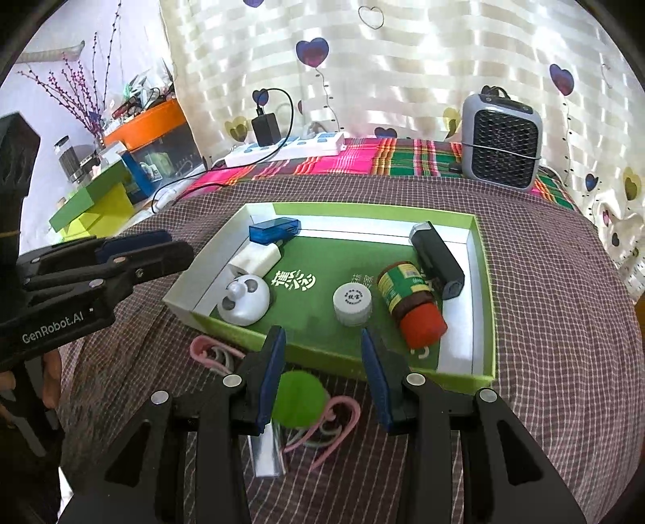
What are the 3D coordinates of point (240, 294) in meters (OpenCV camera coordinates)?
(-0.063, 0.018, 0.184)

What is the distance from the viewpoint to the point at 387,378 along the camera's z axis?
7.9 cm

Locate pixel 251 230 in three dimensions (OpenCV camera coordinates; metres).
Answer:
(-0.065, -0.037, 0.222)

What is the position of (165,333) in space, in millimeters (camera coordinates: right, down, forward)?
(-150, 61, 198)

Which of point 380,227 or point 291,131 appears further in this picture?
point 291,131

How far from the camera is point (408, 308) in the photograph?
0.467ft

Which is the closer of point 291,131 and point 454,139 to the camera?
point 454,139

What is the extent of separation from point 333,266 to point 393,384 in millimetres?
148

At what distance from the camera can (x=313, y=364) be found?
14.5 centimetres

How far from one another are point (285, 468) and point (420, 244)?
18.4 cm

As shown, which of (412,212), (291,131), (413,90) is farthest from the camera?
(291,131)

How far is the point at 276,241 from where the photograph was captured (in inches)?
9.03

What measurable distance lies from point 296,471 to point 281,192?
32.3 centimetres

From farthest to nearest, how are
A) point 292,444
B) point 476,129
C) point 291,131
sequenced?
1. point 291,131
2. point 476,129
3. point 292,444

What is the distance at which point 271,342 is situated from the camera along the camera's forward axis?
10.1cm

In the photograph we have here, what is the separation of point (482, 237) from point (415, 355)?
15.2 cm

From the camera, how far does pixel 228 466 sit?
42 mm

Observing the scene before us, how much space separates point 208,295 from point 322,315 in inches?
4.49

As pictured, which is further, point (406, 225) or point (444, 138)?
point (444, 138)

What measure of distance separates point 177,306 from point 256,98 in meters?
0.517

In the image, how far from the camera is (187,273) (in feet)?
0.648

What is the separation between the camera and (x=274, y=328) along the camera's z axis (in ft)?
0.367

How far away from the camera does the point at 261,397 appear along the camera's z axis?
0.072m
